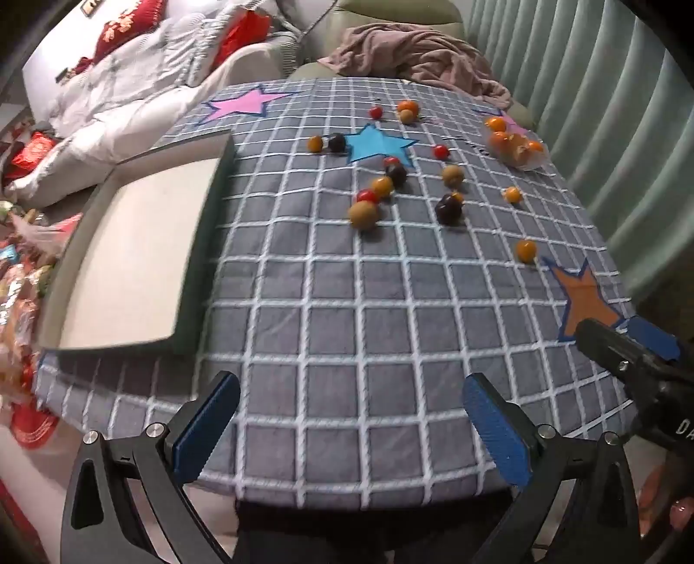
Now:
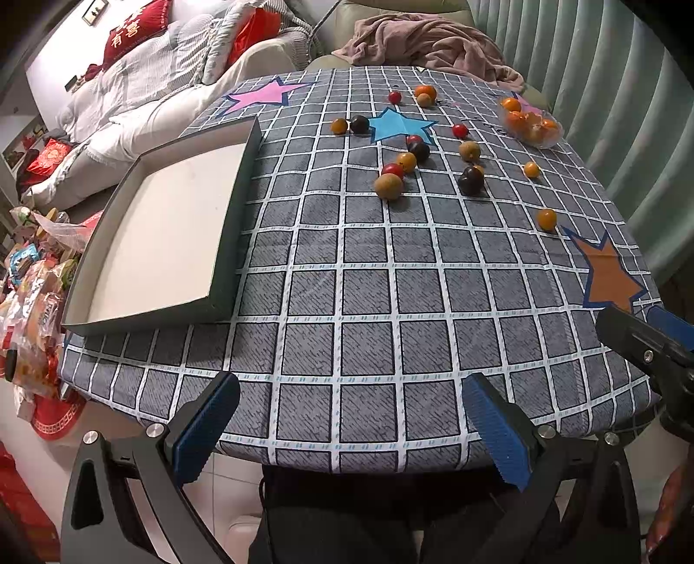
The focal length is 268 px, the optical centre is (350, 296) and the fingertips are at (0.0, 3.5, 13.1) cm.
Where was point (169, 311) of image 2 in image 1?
[134, 346]
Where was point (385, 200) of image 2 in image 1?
[357, 230]
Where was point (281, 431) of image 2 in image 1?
[249, 469]
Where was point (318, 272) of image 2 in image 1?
[284, 308]
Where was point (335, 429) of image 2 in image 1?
[301, 470]
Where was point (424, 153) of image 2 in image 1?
[402, 176]
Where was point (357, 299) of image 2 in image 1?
[323, 338]
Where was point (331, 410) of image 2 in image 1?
[296, 451]
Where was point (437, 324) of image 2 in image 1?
[404, 366]
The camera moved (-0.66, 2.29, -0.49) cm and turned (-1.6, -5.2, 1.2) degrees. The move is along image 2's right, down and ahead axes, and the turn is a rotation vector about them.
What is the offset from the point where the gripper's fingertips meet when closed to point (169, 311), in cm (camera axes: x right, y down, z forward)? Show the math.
In image 1: (134, 346)
Lens distortion: too large to triangulate
Depth by eye ≈ 15.8 cm
Right of the camera ≈ -12.8 cm
Down from the camera ≈ 1.0 cm
Offset = (right, down, depth) - fingertips = (-12.8, 1.0, 15.8) - (0.0, 3.5, 13.1) = (-12.8, -2.5, 2.7) cm
Would closing now pinch that exact spot? no
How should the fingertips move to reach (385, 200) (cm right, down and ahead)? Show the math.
In image 1: (357, 230)
Lens distortion: too large to triangulate
Depth by eye ≈ 23.9 cm
Right of the camera ≈ 3.3 cm
Down from the camera ≈ -9.0 cm
Offset = (right, down, depth) - fingertips = (3.3, -9.0, 23.9) - (0.0, 3.5, 13.1) = (3.3, -12.5, 10.8) cm
Would closing now pinch that exact spot? no
